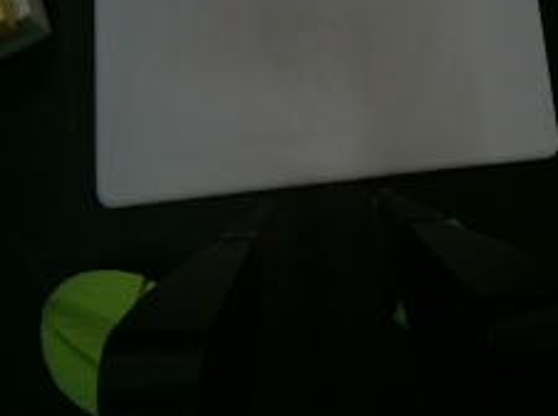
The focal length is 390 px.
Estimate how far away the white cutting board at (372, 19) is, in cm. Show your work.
Real span ~ 26.7 cm
Edge pixels: (97, 19), (539, 19)
Apparent span = 539 - 97 = 442 px
Depth = focal length * real span / apparent span = 390 * 26.7 / 442 = 23.6 cm
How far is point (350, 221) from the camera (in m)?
0.22
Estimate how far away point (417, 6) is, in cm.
23.4
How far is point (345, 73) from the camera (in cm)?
22.3
